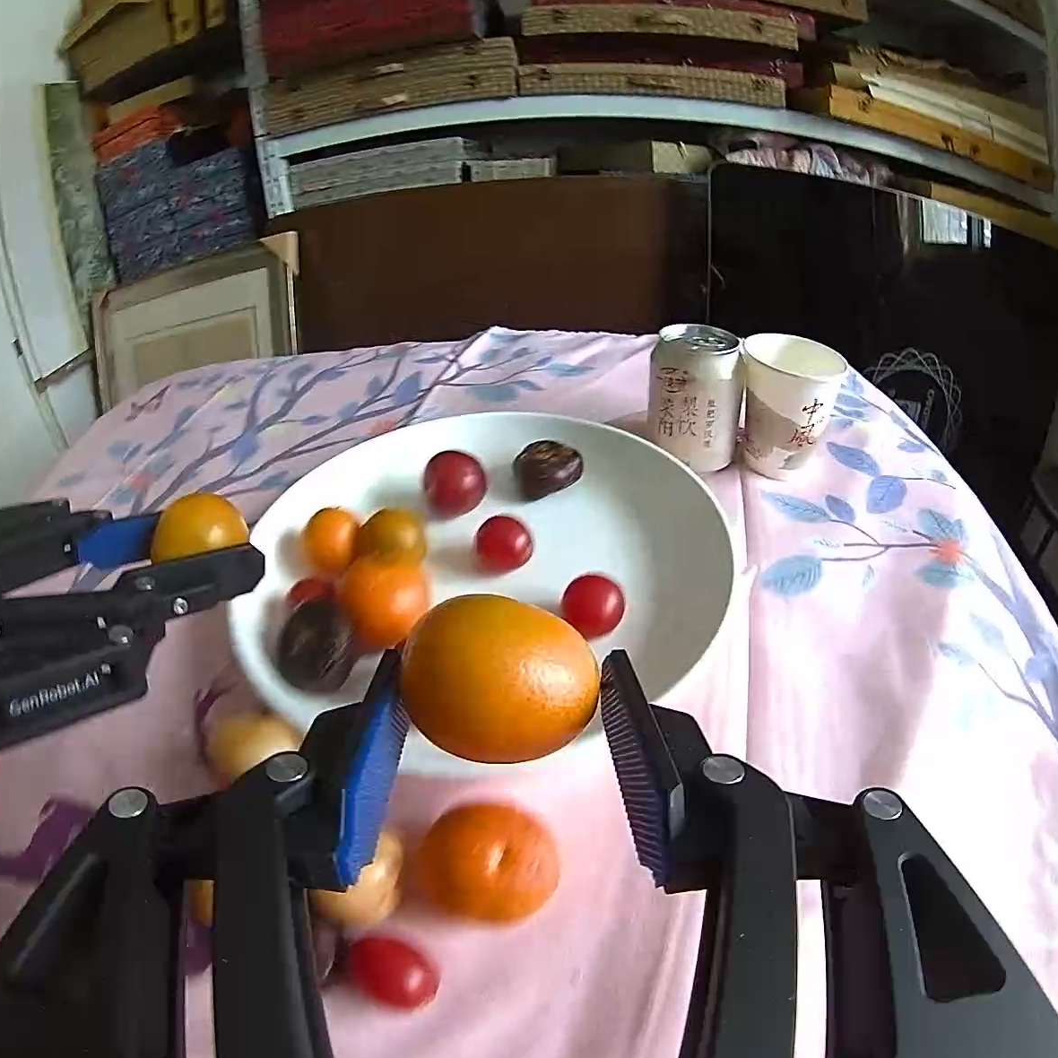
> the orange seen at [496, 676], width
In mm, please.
It measures about 40 millimeters.
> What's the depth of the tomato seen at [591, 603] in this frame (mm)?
241 millimeters, roughly.
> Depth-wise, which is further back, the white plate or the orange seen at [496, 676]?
Probably the white plate.
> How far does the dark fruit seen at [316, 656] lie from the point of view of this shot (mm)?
Maybe 217 millimeters.
